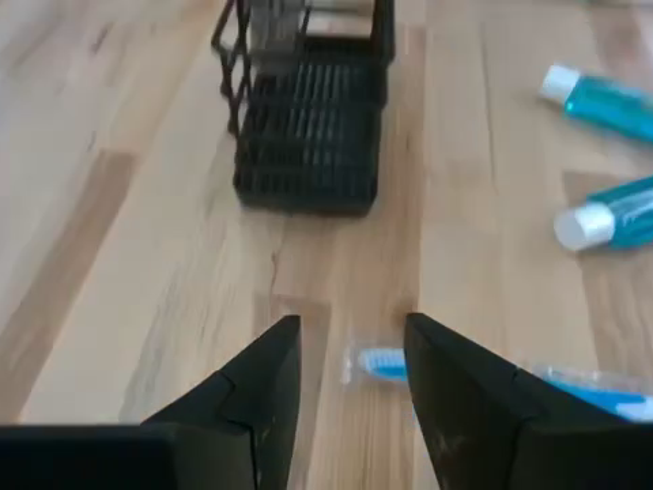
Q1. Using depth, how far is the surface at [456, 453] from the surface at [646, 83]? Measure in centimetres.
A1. My estimate is 36.7 centimetres.

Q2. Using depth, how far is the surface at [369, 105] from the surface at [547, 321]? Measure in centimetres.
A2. My estimate is 16.6 centimetres.

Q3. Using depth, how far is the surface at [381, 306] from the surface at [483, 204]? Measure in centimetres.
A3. My estimate is 9.4 centimetres.

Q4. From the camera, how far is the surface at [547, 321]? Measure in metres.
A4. Roughly 0.225 metres.

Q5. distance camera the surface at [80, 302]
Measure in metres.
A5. Somewhere near 0.224 metres.

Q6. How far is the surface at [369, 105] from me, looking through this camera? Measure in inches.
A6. It's 11.3 inches away.

